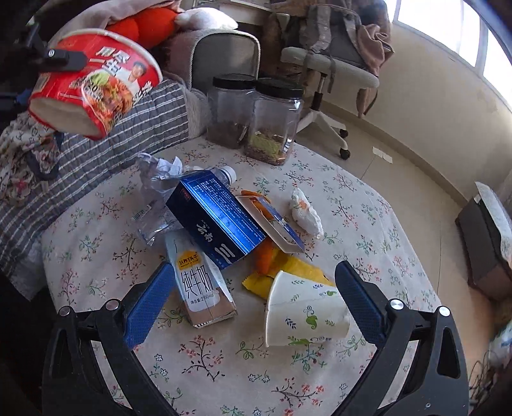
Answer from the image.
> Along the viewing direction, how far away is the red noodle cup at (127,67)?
about 4.1 in
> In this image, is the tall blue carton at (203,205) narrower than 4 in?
yes
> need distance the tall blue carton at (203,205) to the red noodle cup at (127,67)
about 6.2 in
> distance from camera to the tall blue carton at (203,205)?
about 7.7 in
